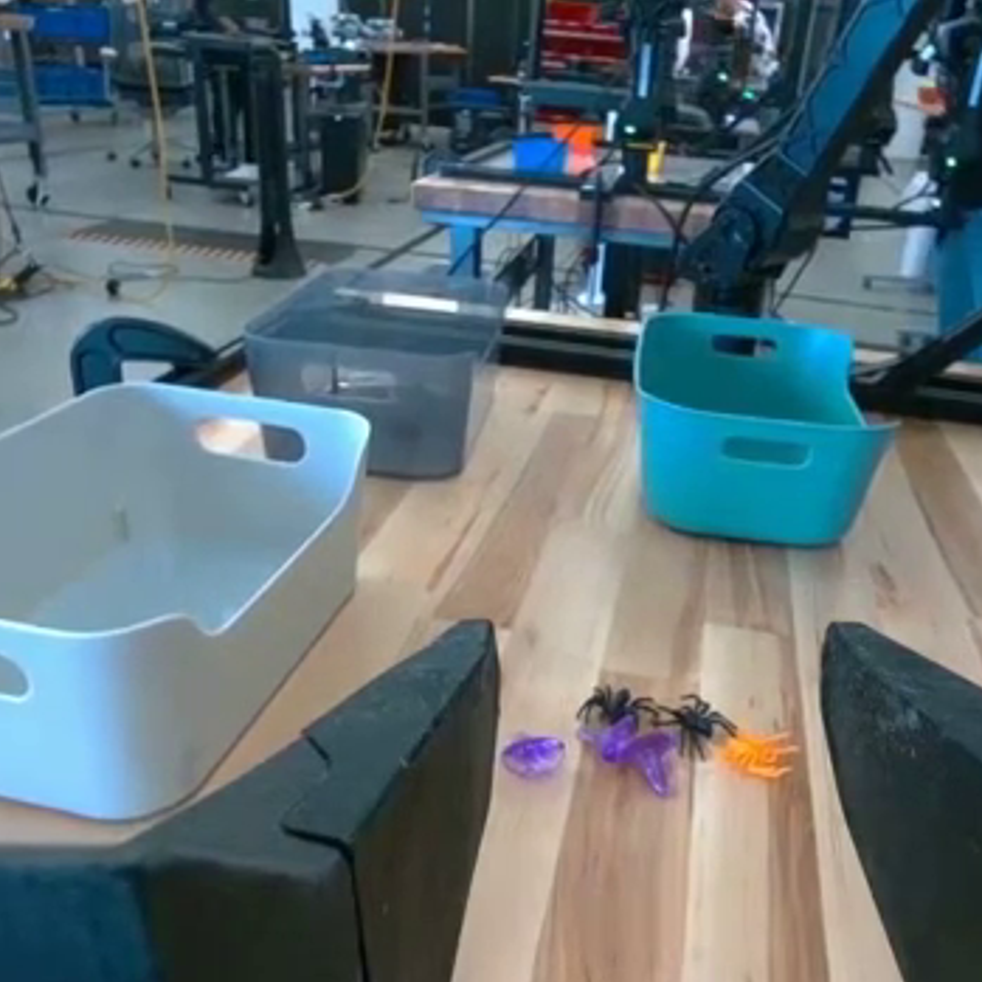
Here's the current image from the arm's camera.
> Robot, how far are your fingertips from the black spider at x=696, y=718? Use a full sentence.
The black spider at x=696, y=718 lies roughly 27.3 cm from the fingertips.
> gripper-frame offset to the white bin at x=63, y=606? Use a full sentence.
Measured from the fingertips in gripper coordinates, the white bin at x=63, y=606 lies 24.6 cm left, 12.3 cm down and 27.0 cm forward.
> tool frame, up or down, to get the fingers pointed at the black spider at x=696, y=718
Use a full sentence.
To aim directly at the black spider at x=696, y=718, the end effector must shift, in its own frame, down.
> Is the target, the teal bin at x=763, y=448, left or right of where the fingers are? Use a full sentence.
To line up with the teal bin at x=763, y=448, the gripper must shift right.
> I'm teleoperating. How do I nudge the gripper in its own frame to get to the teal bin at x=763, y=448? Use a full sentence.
The fingertips will meet the teal bin at x=763, y=448 after a gripper-frame move of 8.2 cm right, 7.8 cm down and 36.9 cm forward.
